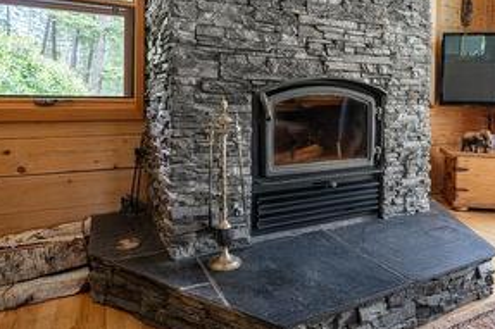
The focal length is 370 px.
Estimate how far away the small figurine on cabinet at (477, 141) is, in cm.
318.2
